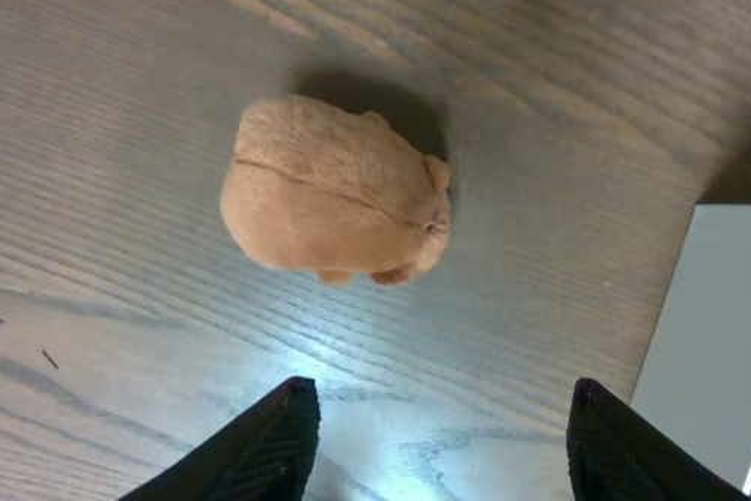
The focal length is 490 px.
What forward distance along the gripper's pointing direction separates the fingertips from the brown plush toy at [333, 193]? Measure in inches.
4.3 in ahead.
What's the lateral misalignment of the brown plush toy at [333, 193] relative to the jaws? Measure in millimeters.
Should be 40 mm to the left.
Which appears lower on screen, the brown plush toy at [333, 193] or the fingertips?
In the image, the fingertips appear lower than the brown plush toy at [333, 193].
